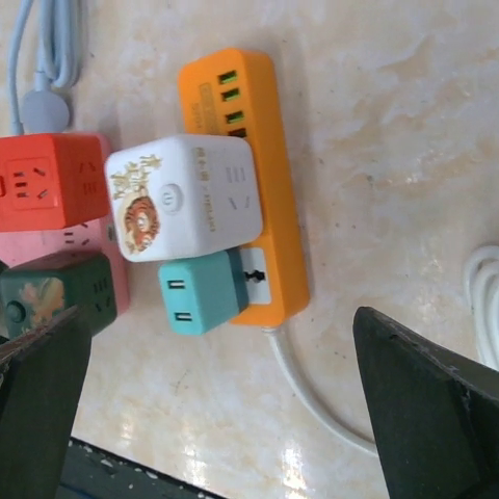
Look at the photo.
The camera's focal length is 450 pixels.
- Tell me, which is farther from the gripper's fingertips: the red cube socket seen at <38, 182> or the pink strip seen at <121, 283>?
- the pink strip
- State which side of the image the green cube seen at <54, 296> should be moved toward to align with the gripper.
- right
- In this photo, which way must the green cube seen at <54, 296> travel vertically to reach the red cube socket seen at <38, 182>: up or down?
- up
